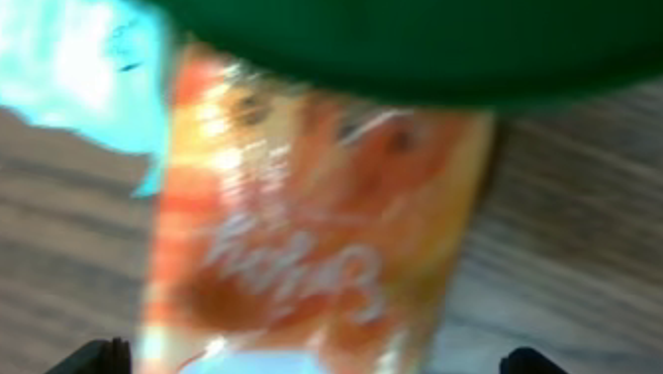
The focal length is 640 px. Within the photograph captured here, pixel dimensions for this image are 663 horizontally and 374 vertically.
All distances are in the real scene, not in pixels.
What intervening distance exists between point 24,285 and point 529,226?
0.117 metres

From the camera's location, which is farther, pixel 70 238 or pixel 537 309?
pixel 70 238

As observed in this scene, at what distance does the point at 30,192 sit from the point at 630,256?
128mm

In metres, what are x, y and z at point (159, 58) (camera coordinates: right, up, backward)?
(-0.028, 0.021, -0.104)

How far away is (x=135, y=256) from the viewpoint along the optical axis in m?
0.144

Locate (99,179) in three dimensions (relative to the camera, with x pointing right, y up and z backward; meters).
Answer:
(-0.052, 0.002, -0.142)

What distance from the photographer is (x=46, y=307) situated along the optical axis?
0.155 m

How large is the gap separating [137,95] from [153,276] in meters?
0.031

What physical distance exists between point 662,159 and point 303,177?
0.203 ft

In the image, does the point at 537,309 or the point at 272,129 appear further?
the point at 537,309

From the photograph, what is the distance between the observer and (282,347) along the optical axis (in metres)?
0.107

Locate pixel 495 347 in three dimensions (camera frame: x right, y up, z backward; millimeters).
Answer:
(32, -31, -127)

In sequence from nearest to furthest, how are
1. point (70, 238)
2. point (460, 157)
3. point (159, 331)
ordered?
1. point (460, 157)
2. point (159, 331)
3. point (70, 238)

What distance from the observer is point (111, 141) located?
0.401 ft

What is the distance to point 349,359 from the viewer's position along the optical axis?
0.105 m

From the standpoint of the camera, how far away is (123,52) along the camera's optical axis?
10.6 centimetres

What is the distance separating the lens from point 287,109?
3.75 inches

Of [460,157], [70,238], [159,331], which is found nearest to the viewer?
[460,157]

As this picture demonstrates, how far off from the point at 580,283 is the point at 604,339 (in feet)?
0.037

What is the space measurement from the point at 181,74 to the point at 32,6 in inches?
1.31

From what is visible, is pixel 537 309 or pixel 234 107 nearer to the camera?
pixel 234 107

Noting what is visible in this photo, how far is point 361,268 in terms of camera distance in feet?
0.328

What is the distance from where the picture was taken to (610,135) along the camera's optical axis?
0.366 ft
